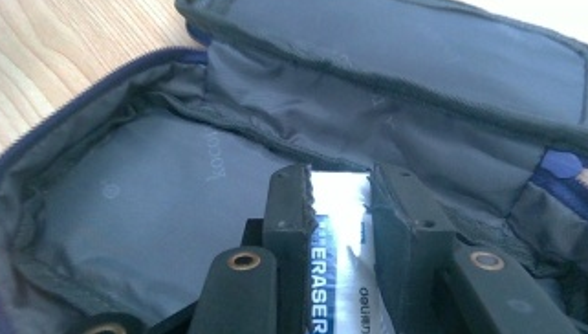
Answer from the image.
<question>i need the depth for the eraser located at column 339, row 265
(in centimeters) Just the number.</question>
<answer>9.2</answer>
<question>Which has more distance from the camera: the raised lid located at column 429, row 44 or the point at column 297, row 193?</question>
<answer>raised lid located at column 429, row 44</answer>
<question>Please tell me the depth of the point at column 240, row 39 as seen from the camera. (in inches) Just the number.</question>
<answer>7.3</answer>
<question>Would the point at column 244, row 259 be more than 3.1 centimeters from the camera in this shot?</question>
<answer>Yes</answer>
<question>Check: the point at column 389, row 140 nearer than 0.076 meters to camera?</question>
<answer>No</answer>
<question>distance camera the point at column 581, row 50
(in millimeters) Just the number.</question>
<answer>185</answer>
